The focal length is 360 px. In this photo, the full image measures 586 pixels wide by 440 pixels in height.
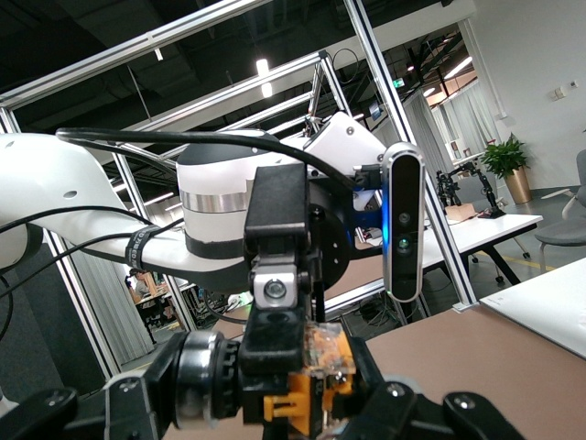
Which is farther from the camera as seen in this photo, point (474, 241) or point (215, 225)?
point (474, 241)

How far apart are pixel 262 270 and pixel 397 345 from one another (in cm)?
107.0

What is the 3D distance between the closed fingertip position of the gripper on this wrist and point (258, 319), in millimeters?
40

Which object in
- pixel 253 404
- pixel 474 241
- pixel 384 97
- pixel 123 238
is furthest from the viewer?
pixel 474 241

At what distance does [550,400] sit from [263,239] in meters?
0.76

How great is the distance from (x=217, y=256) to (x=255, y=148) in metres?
0.10

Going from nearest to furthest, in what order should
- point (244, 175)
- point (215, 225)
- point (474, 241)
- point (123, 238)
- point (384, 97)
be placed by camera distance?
1. point (244, 175)
2. point (215, 225)
3. point (123, 238)
4. point (384, 97)
5. point (474, 241)

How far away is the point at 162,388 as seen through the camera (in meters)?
0.12

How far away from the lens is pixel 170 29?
42.63 inches

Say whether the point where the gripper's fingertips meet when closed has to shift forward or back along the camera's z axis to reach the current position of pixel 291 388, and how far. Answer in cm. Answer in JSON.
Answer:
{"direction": "back", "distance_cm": 4.4}

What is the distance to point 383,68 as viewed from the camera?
1.10 meters

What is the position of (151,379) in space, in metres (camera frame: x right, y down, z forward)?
(-0.048, 0.053, 0.117)

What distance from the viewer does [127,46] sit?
108.3 cm

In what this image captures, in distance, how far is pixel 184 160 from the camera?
0.26m

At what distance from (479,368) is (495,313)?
271 millimetres

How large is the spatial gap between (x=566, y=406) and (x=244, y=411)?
74.9 centimetres

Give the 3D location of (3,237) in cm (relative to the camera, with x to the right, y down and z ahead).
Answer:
(-34.1, 1.9, 41.0)

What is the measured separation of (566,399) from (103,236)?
797 millimetres

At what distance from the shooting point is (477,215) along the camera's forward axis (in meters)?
2.26

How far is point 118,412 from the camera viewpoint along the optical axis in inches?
3.93

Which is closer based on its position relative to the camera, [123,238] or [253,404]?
[253,404]

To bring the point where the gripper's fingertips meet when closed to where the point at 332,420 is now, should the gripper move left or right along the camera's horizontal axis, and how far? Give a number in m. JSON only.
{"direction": "right", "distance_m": 0.024}

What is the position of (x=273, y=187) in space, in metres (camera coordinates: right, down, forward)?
(-0.011, -0.017, 0.175)

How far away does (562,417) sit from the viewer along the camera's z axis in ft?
1.97

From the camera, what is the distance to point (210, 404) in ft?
0.39

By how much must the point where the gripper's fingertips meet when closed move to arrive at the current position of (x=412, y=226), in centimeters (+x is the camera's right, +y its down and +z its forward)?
(8.5, -5.6, 6.0)

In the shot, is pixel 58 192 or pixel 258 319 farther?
pixel 58 192
